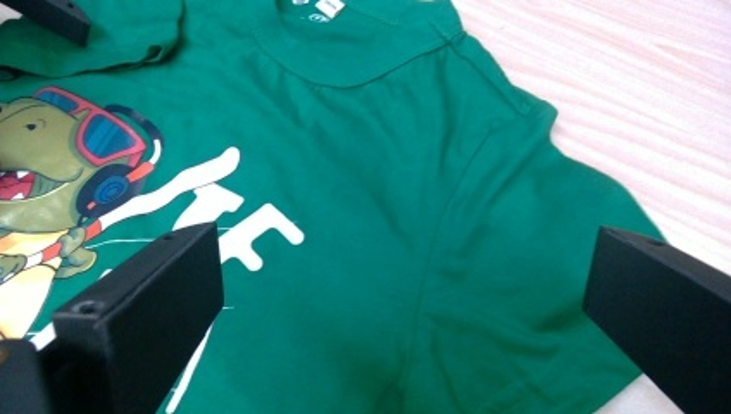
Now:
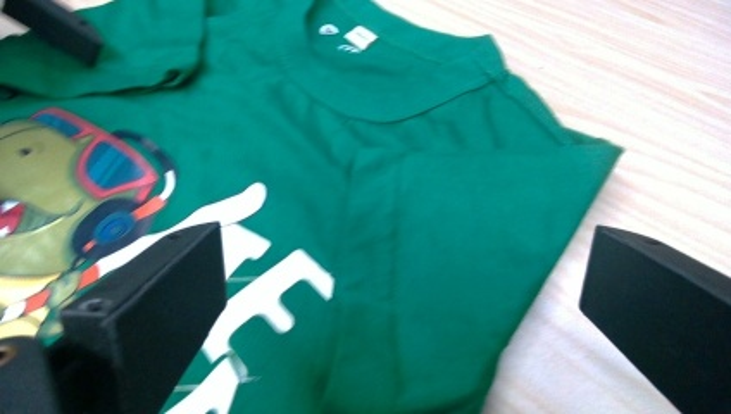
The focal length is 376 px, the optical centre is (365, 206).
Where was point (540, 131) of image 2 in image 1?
[492, 90]
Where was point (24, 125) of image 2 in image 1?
[28, 103]
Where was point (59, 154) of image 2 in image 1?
[60, 128]
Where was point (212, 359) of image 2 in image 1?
hidden
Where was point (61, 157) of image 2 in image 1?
[62, 131]
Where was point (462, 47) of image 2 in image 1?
[423, 11]
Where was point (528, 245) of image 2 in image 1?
[470, 193]
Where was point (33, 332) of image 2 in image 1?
[51, 275]
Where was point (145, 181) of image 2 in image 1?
[136, 149]
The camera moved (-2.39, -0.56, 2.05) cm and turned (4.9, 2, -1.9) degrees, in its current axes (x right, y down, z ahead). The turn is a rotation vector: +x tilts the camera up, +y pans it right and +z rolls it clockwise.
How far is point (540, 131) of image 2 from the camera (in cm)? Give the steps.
In image 1: (492, 90)
Lens distortion: small
Corrected for the turn = (492, 90) rotated by (-4.9, -2, 1.9) degrees = (478, 129)
Shift in x = 478 − 540 = -62 px
Pixels from centre = 478 − 365 = 113 px
Depth = (focal length × move right − pixels from centre × move ahead) ÷ shift = (376 × (-2.39) − 113 × 2.05) ÷ (-62) = (-898.64 − 231.65) ÷ (-62) = -1130.29 ÷ (-62) = 18.2 cm
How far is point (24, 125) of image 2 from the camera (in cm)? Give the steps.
In image 1: (28, 103)
Lens distortion: small
Corrected for the turn = (28, 103) rotated by (-4.9, -2, 1.9) degrees = (14, 123)
Shift in x = 14 − 24 = -10 px
Pixels from centre = 14 − 365 = -351 px
Depth = (focal length × move right − pixels from centre × move ahead) ÷ shift = (376 × (-2.39) − (-351) × 2.05) ÷ (-10) = (-898.64 − (-719.55)) ÷ (-10) = -179.09 ÷ (-10) = 17.9 cm
